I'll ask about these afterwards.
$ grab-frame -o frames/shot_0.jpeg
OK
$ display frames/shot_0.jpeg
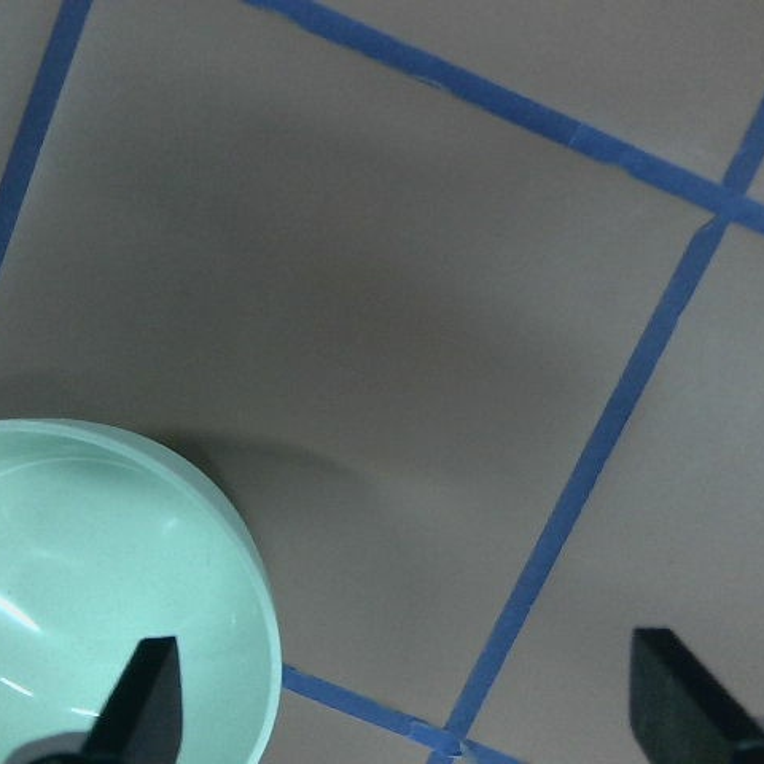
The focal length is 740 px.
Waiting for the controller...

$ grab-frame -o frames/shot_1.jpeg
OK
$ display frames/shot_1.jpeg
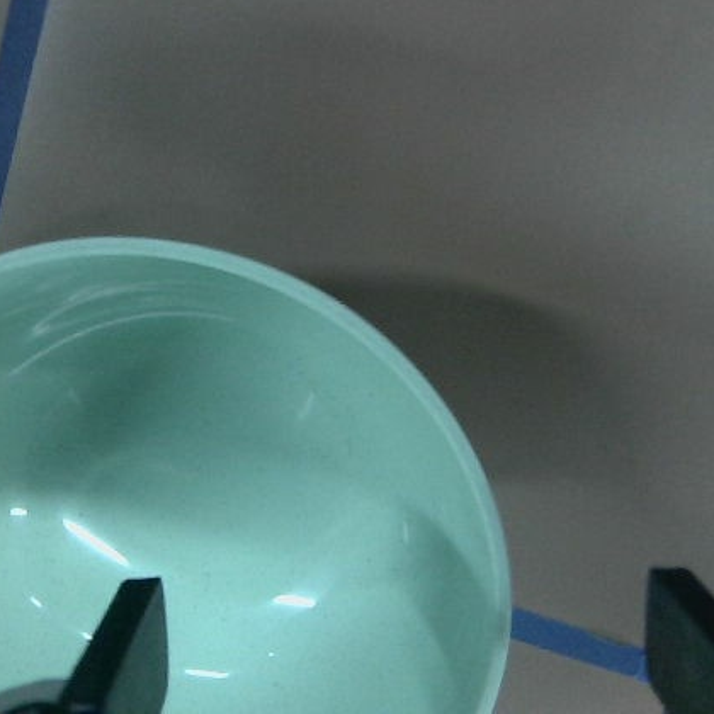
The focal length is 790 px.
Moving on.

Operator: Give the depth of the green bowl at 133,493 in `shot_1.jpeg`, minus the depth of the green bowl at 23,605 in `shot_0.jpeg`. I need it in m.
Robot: -0.064
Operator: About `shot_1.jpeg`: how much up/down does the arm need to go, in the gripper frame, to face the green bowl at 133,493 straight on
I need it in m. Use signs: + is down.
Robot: -0.001
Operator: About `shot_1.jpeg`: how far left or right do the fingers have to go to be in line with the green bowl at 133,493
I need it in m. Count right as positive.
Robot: -0.069
